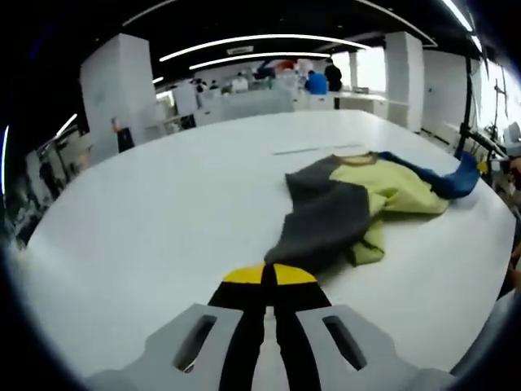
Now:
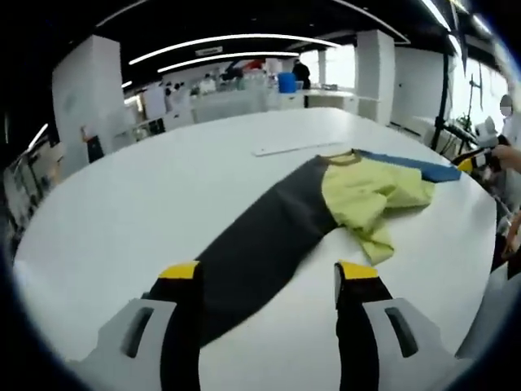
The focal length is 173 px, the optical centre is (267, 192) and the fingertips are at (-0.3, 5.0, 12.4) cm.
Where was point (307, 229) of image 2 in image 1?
[304, 225]
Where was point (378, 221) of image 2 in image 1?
[372, 222]
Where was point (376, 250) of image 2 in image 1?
[364, 251]
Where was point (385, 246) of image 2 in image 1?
[375, 248]
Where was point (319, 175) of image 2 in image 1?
[327, 173]
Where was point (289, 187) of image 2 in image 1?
[297, 184]
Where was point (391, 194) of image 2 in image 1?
[393, 196]
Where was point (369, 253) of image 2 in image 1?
[356, 254]
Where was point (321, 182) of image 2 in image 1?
[327, 179]
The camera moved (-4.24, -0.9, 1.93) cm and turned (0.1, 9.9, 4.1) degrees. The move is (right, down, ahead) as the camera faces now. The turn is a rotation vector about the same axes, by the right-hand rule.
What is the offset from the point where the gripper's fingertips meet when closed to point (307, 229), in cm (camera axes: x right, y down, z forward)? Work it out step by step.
In image 1: (304, 225)
Lens distortion: small
With the camera's turn undone = (304, 225) rotated by (-0.1, -9.9, -4.1) degrees = (276, 223)
Disparity in x = 276 - 307 = -31 px
Pixels from centre = 276 - 267 = 9 px
Depth = (focal length * move right - pixels from centre * move ahead) / disparity = (173 * (-4.24) - 9 * 1.93) / (-31) = (-733.52 - 17.37) / (-31) = -750.89 / (-31) = 24.2 cm
Right of the camera: about 5.8 cm
Down from the camera: about 5.3 cm
Offset = (right, down, depth) - fingertips = (5.8, 5.3, 24.2) - (-0.3, 5.0, 12.4) = (6.1, 0.3, 11.8) cm
Between the fingers? no
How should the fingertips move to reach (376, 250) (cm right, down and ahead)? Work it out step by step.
In image 1: (364, 251)
Lens distortion: too large to triangulate
Depth: about 18.9 cm
Right of the camera: about 14.6 cm
Down from the camera: about 7.7 cm
Offset = (right, down, depth) - fingertips = (14.6, 7.7, 18.9) - (-0.3, 5.0, 12.4) = (14.9, 2.7, 6.5) cm
Between the fingers? no
